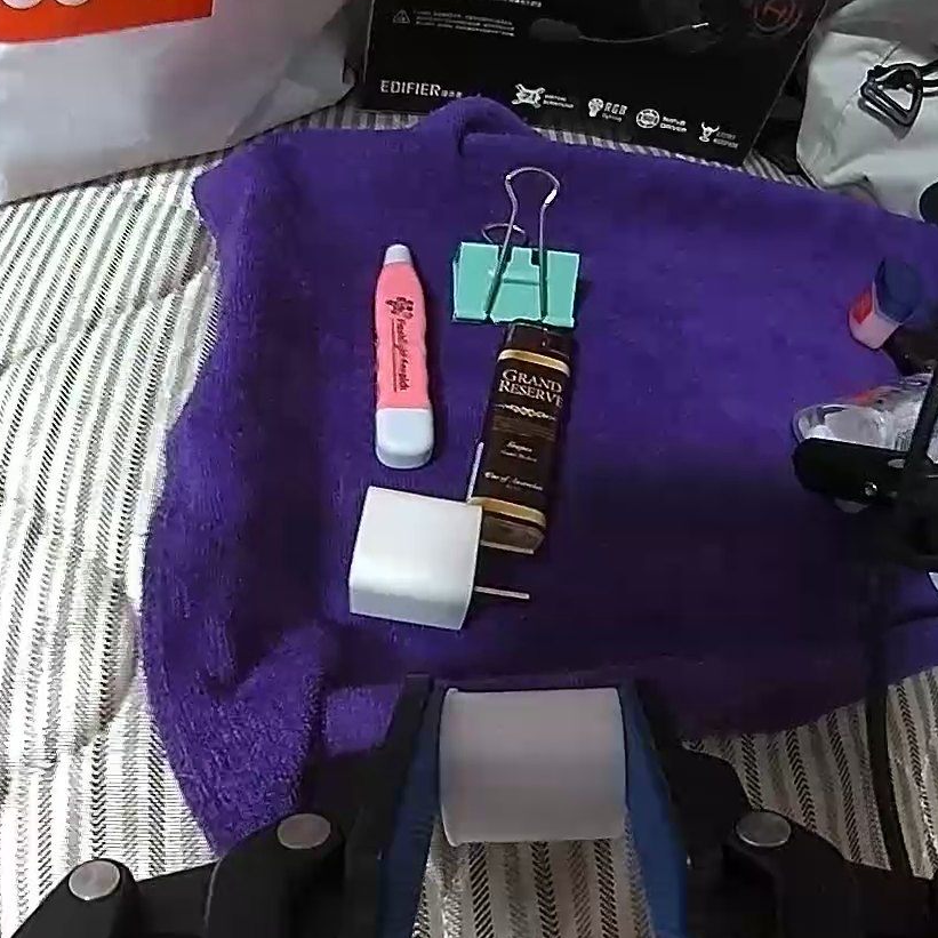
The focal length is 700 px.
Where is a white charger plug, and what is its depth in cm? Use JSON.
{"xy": [413, 572], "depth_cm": 15.7}
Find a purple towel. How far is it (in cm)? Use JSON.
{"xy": [713, 298], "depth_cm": 26.8}
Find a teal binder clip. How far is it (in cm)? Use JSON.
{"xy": [515, 283], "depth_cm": 22.7}
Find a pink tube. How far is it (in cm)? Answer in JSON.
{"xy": [405, 358], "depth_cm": 20.3}
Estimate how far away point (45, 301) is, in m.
0.204
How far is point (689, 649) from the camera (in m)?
0.192
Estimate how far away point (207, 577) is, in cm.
13.5
